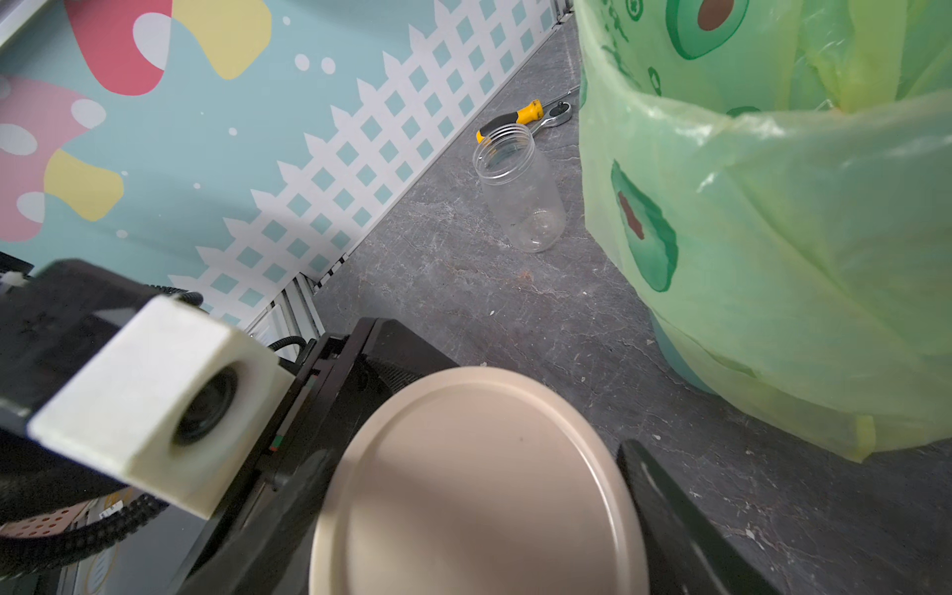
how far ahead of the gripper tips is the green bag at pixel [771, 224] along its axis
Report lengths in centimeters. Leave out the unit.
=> 2.0
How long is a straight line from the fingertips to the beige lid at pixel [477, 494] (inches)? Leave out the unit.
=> 0.7
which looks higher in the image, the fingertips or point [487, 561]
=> the fingertips
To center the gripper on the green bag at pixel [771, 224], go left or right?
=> right
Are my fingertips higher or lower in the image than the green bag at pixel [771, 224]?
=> lower
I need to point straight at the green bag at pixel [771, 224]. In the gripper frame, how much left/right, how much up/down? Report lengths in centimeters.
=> right by 7.6, up by 6.4
